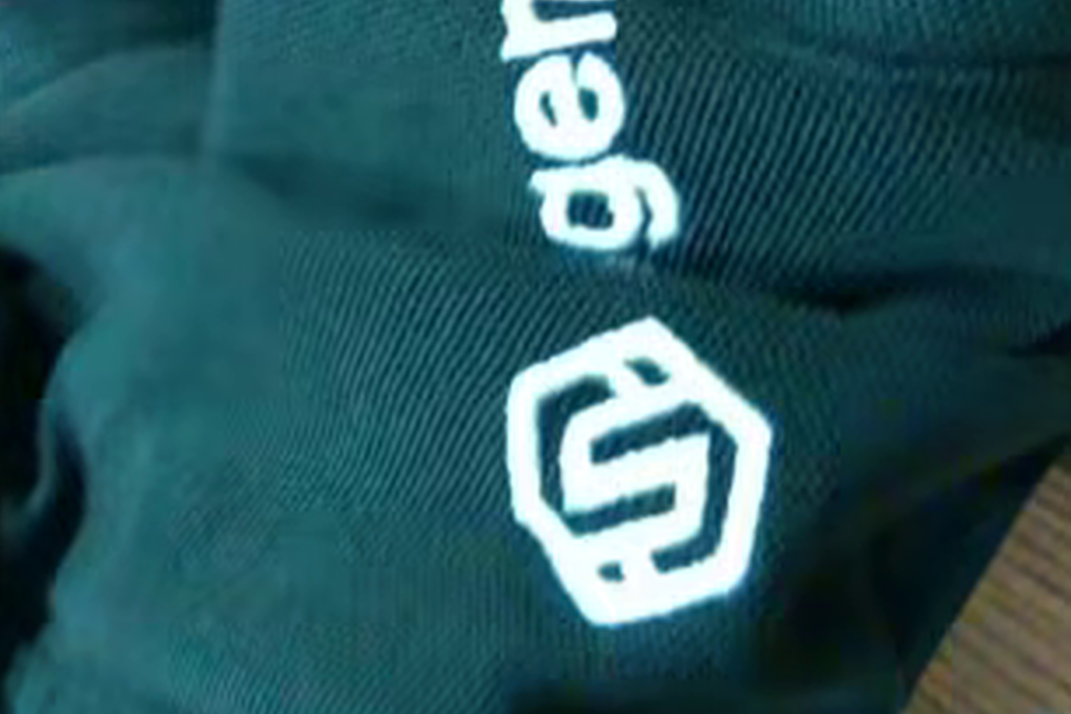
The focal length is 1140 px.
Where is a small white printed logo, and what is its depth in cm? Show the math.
Location: (617, 460)
Endpoints: (597, 336), (687, 605)
Size in pixels = √((687 - 597)² + (605 - 336)²) = 284 px
True size ≈ 2.2 cm
Distance from the camera = focal length · true size / size in pixels = 1140 · 2.2 / 284 = 8.8 cm
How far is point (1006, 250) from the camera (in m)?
0.09
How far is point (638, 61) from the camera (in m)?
0.08
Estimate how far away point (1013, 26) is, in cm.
7.7
